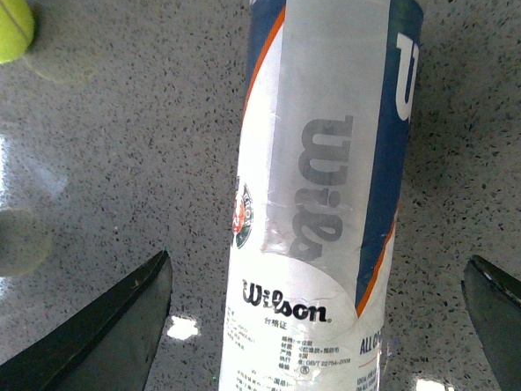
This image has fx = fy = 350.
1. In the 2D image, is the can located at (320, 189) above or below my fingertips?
Above.
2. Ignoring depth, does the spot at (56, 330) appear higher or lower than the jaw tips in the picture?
Lower.
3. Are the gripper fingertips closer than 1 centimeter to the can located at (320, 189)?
No.
